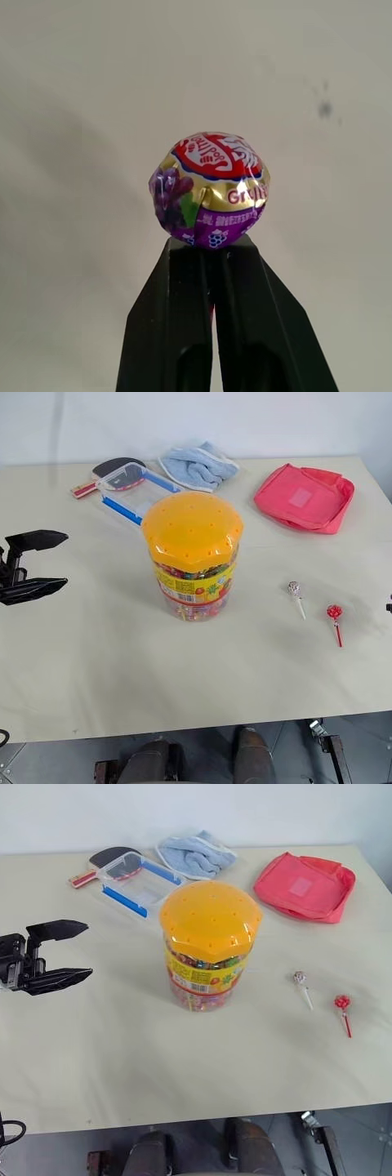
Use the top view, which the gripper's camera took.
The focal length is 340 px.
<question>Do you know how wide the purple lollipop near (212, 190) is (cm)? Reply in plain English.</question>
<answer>The purple lollipop near (212, 190) measures 2.8 cm across.</answer>
